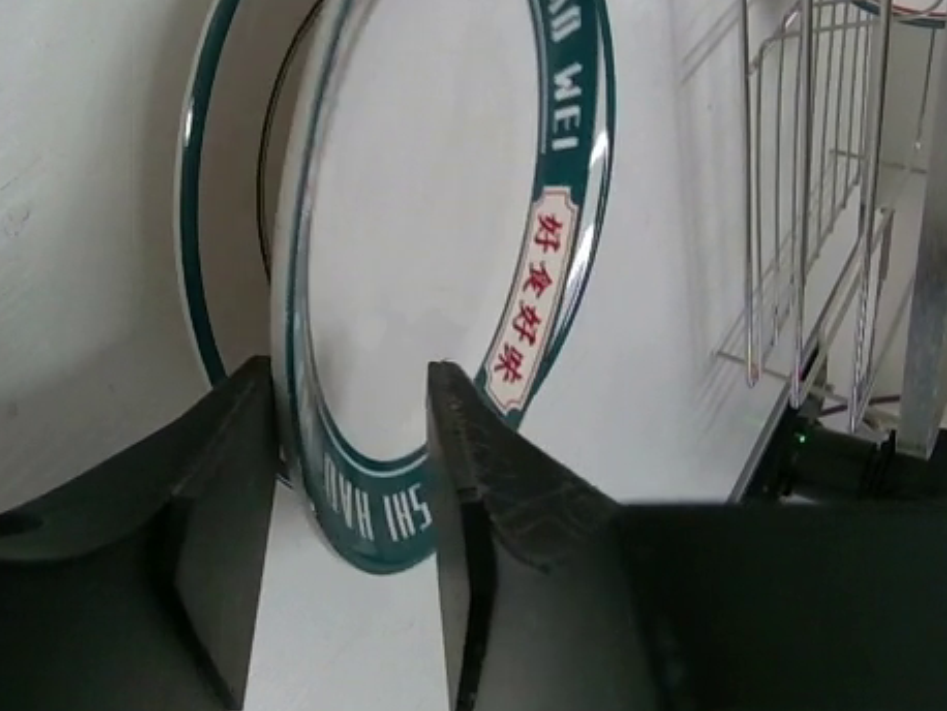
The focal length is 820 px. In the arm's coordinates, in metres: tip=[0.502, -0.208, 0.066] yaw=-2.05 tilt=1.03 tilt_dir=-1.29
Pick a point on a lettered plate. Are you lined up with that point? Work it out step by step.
Lettered plate: pixel (449, 149)
Spot straight below the gripper: (185, 326)
Error right in the image ~ 0.084 m
Error up in the image ~ 0.033 m
Image right, in the arm's axes = (cos(yaw), sin(yaw)) = (cos(-2.05), sin(-2.05)) = (-0.461, -0.887)
Image up, in the arm's axes = (-sin(yaw), cos(yaw)) = (0.887, -0.461)
Move = error right * image right + error up * image up = 0.084 * (-0.461, -0.887) + 0.033 * (0.887, -0.461) = (-0.009, -0.090) m
New position = tip + move = (0.502, -0.208) + (-0.009, -0.090) = (0.493, -0.298) m
Distance to move = sqrt((-0.009)**2 + (-0.090)**2) = 0.090 m
Lined up (within 0.02 m)? 0.090 >= 0.02, so no
